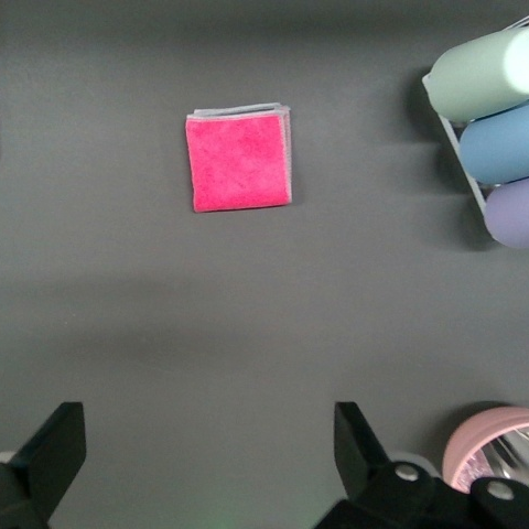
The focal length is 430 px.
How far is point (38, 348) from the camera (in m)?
0.607
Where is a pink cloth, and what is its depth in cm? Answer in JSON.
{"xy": [239, 146], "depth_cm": 51.3}
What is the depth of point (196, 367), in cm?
60.0
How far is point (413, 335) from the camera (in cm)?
57.2
